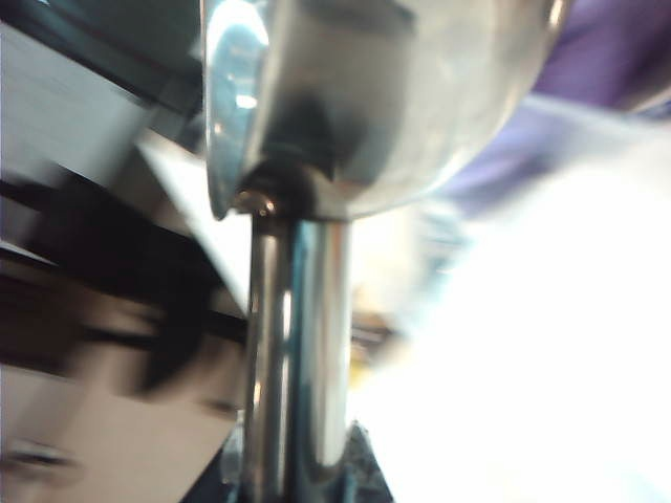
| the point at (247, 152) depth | 77 mm |
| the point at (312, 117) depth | 72 mm |
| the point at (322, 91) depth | 69 mm |
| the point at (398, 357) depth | 401 mm |
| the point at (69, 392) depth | 1844 mm |
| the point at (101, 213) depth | 1554 mm |
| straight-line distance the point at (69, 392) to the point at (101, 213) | 775 mm |
